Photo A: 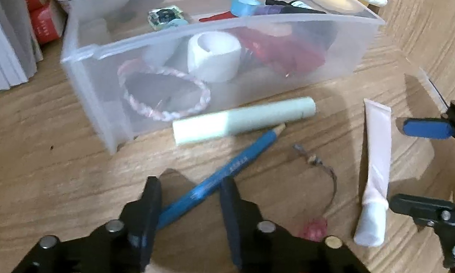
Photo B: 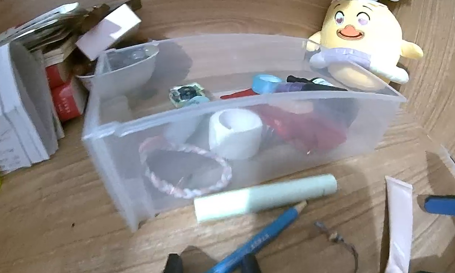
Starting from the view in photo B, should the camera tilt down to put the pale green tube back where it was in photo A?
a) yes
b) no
a) yes
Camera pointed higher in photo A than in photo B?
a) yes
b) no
b) no
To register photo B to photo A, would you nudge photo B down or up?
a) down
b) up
b) up
